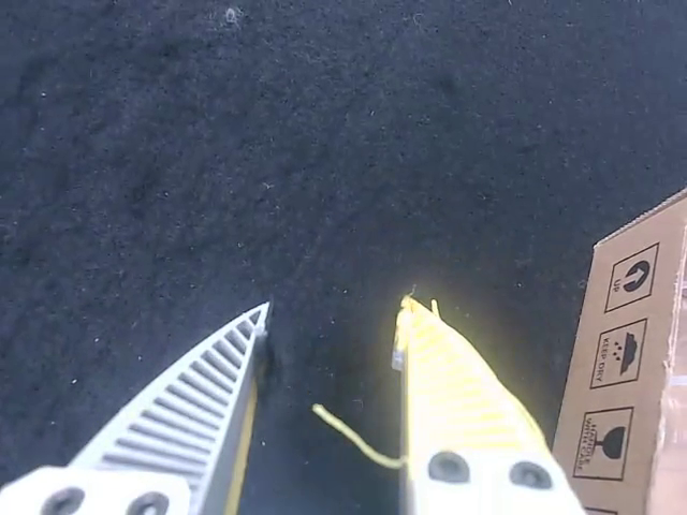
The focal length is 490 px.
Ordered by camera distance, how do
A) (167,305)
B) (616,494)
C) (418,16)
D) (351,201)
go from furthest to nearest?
(418,16)
(351,201)
(167,305)
(616,494)

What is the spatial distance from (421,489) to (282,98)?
0.166 meters

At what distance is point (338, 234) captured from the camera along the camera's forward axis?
0.603ft

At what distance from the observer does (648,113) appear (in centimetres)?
24.4

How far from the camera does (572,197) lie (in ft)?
0.699

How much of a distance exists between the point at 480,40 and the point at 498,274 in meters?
0.122

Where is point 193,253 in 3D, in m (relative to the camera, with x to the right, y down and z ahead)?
(-0.048, 0.001, 0.170)

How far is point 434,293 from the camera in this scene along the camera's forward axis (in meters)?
0.183

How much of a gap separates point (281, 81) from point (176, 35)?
1.85 inches

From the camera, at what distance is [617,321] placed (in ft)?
0.553

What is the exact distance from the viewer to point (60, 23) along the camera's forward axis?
0.196 m

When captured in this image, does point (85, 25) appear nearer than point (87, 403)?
No

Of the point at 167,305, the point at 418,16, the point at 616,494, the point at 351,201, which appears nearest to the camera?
the point at 616,494

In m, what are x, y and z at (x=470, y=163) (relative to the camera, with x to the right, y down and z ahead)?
(0.059, -0.038, 0.209)

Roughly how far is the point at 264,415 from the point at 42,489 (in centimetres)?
9.2

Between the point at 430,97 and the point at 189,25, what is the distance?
0.355 ft

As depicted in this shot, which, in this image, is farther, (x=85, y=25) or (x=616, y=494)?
(x=85, y=25)

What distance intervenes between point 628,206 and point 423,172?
96 mm

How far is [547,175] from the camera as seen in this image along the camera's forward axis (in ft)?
0.705

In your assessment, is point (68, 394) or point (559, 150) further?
point (559, 150)

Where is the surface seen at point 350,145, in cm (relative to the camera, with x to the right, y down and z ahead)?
(0.8, -4.4, 20.0)

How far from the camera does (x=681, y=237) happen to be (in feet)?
0.519

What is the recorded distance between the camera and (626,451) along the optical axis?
13.7 centimetres
